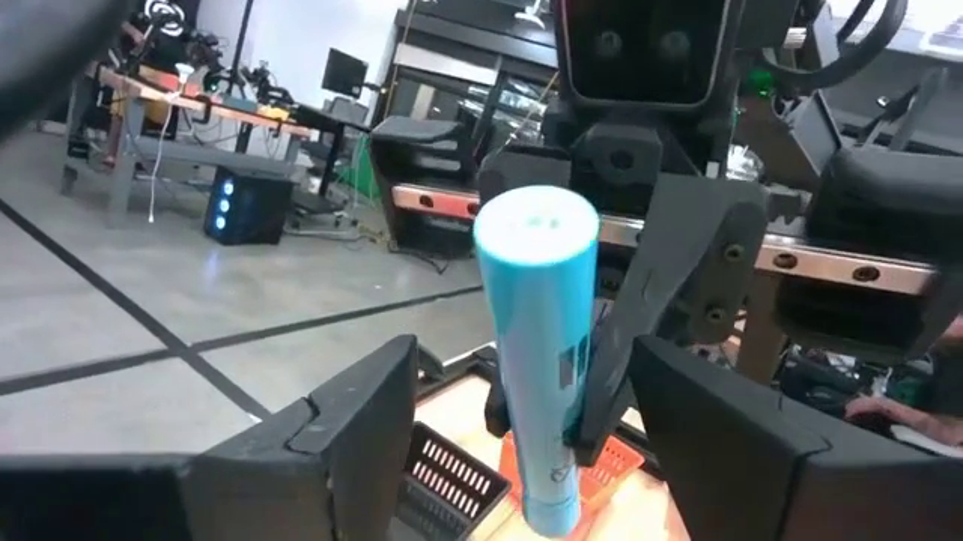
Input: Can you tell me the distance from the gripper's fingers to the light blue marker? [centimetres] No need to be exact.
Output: 4 cm.
